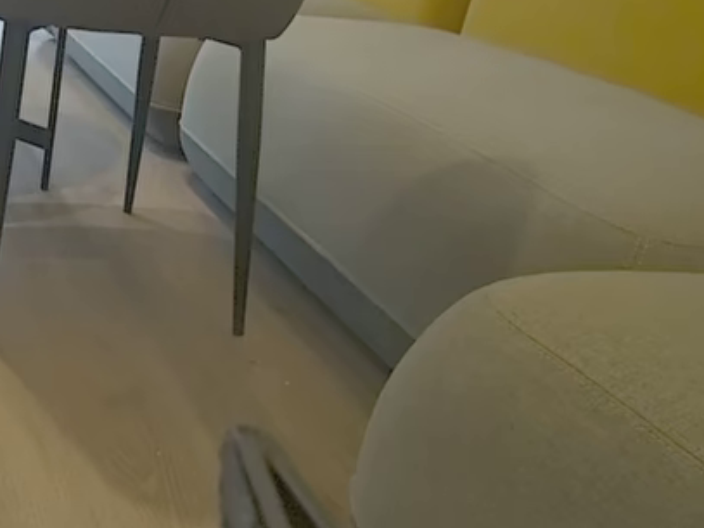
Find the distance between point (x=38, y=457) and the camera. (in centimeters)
It's roughly 87.5cm from the lens.

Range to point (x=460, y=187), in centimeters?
110.8cm.

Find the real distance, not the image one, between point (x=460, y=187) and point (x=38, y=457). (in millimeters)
It's about 592mm.

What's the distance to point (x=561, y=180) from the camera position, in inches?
Estimated at 40.8in.

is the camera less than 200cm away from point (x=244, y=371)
yes

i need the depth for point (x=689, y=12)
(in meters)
Its depth is about 1.709m.

